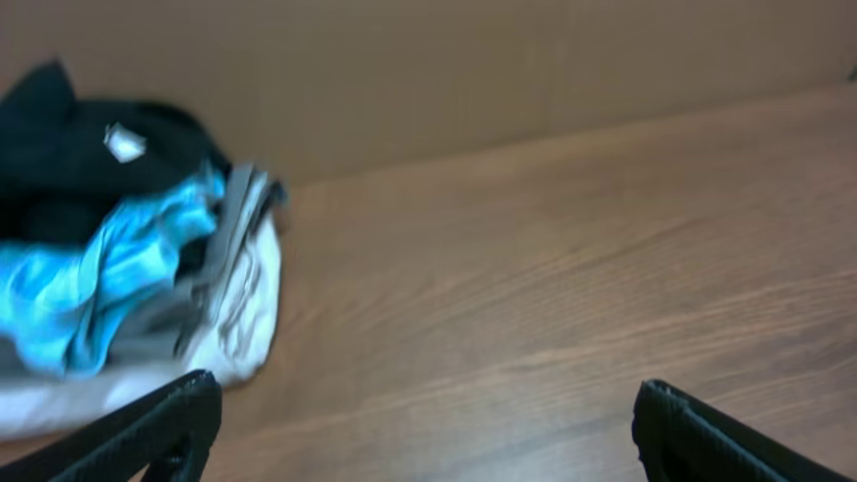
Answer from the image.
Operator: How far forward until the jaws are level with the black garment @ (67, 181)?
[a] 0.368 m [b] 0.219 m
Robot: b
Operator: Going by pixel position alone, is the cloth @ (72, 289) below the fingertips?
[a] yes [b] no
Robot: b
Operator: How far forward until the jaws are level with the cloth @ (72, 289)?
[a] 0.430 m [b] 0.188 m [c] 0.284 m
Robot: b
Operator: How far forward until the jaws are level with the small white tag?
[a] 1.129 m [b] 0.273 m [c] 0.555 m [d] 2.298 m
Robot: b
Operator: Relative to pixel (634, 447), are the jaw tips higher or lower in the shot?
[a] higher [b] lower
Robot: a
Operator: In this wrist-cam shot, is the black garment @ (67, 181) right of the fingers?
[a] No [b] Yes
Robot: a
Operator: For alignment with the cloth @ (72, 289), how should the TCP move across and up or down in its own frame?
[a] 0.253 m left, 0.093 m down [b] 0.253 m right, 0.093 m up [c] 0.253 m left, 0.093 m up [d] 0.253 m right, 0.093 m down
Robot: a
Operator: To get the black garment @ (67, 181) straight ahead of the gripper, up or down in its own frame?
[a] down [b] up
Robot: a
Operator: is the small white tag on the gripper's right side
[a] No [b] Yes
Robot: a
